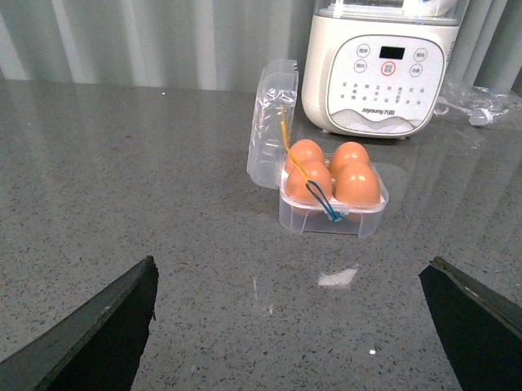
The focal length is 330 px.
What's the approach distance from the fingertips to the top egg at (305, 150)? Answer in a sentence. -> Along where the gripper points, the separation between its tips and the top egg at (305, 150) is 22.6 centimeters.
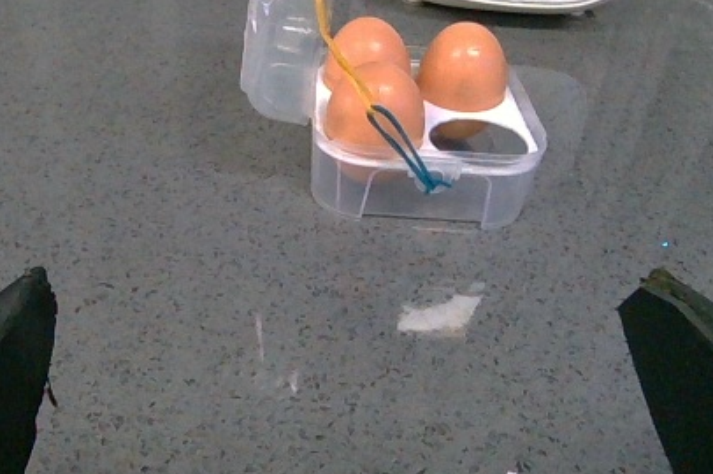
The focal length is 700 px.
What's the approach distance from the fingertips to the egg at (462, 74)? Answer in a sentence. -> Along where the gripper points, the separation between its tips and the egg at (462, 74) is 21.8 centimeters.
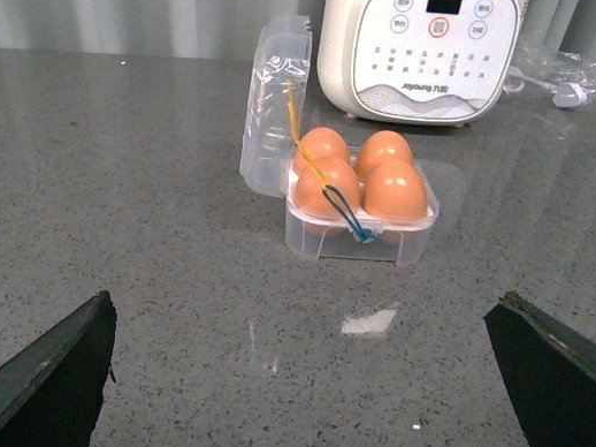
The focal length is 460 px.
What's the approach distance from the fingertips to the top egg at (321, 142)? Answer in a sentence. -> Along where the gripper points, the separation between its tips and the top egg at (321, 142) is 22.7 centimeters.
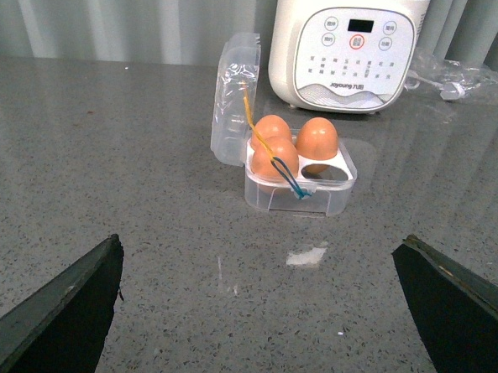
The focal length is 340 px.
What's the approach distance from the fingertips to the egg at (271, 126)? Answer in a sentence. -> Along where the gripper points, the separation between its tips and the egg at (271, 126) is 22.7 centimeters.
